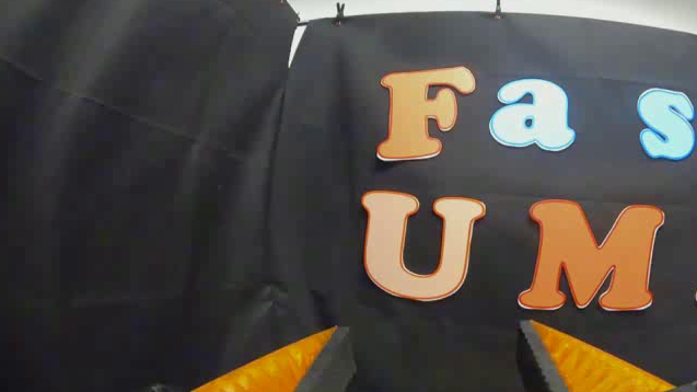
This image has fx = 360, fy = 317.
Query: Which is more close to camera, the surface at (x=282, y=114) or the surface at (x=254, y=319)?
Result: surface at (x=254, y=319)
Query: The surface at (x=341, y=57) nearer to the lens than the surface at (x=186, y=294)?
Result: no
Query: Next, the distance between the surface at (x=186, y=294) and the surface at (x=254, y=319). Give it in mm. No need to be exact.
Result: 249
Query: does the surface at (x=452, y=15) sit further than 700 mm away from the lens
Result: yes
